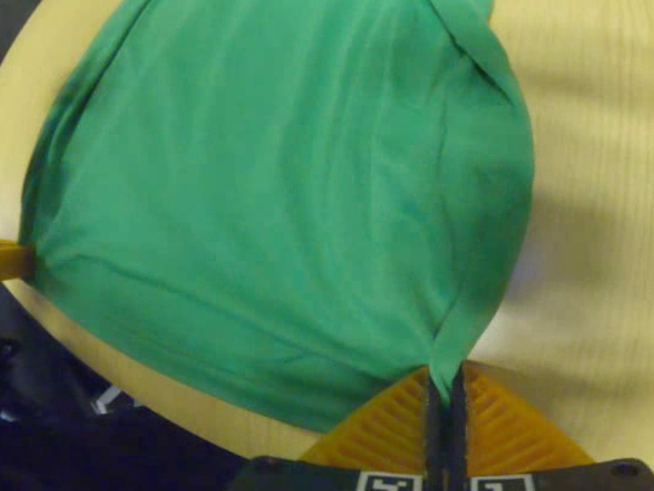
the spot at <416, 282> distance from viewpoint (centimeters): 13.9
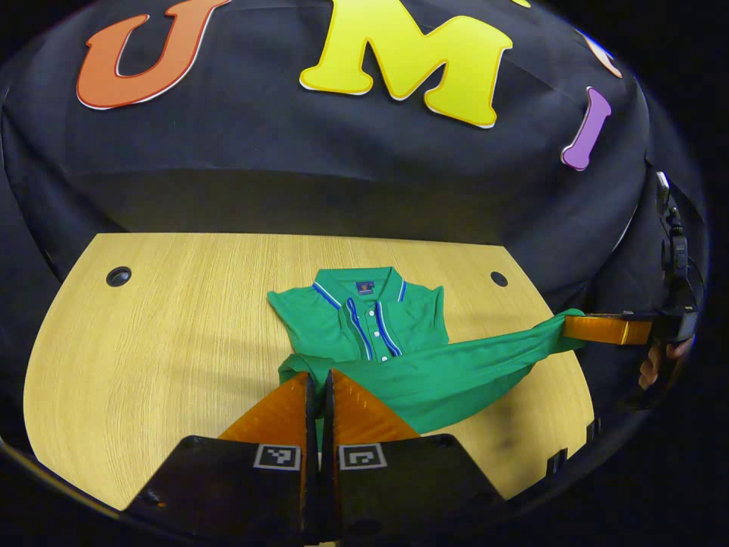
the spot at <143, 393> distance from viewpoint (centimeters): 19.3
